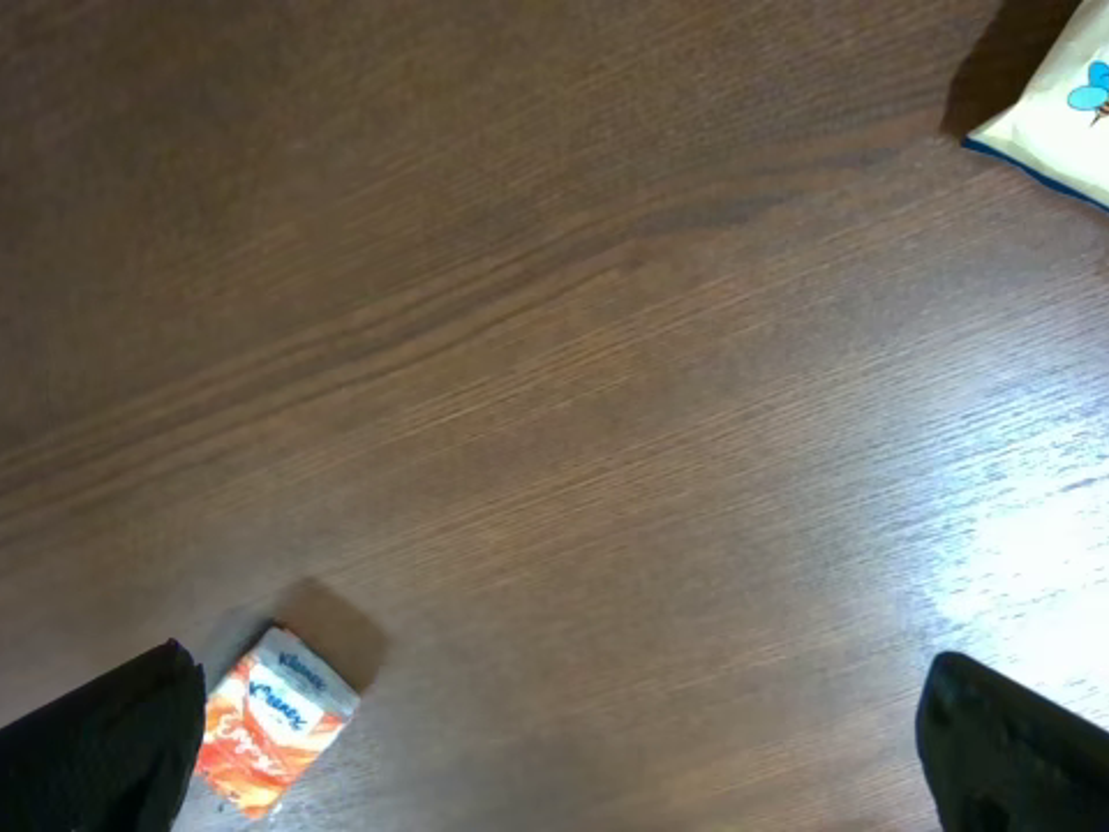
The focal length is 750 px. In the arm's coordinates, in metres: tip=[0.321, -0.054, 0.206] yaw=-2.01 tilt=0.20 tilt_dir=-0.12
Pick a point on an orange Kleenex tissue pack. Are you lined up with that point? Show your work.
Orange Kleenex tissue pack: at (278, 708)
Going straight down, the gripper lands at: (594, 377)
Gap right in the image ~ -0.138 m
Gap up in the image ~ -0.151 m
Image right, in the arm's axes = (cos(yaw), sin(yaw)) = (cos(-2.01), sin(-2.01)) = (-0.425, -0.905)
Image up, in the arm's axes = (-sin(yaw), cos(yaw)) = (0.905, -0.425)
Move = gap right * image right + gap up * image up = -0.138 * (-0.425, -0.905) + (-0.151) * (0.905, -0.425) = (-0.078, 0.189) m
New position = tip + move = (0.321, -0.054) + (-0.078, 0.189) = (0.243, 0.135) m
Length of the move = sqrt((-0.078)**2 + 0.189**2) = 0.204 m
Lined up (within 0.02 m)? 0.204 >= 0.02, so no
